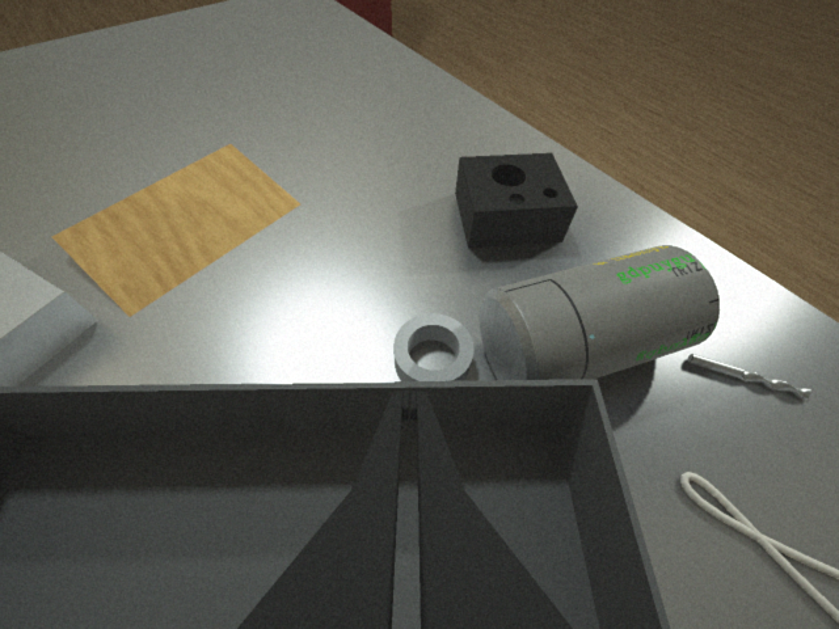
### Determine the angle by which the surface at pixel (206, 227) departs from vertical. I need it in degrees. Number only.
78

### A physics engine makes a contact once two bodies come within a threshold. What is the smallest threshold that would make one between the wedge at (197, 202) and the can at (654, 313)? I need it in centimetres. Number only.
18.8

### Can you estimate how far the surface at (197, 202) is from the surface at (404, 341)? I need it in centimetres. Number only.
21.5

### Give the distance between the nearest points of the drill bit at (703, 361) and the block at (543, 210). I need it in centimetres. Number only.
12.1

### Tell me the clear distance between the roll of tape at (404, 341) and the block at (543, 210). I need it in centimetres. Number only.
8.0

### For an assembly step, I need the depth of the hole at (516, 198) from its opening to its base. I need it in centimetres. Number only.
0.4

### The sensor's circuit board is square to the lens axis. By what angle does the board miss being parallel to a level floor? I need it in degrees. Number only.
34

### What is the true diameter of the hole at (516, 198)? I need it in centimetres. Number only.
1.2

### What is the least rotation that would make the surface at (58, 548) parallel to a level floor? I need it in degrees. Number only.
0

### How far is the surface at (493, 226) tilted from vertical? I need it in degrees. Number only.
0

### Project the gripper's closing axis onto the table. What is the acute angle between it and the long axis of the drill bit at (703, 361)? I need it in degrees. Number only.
21

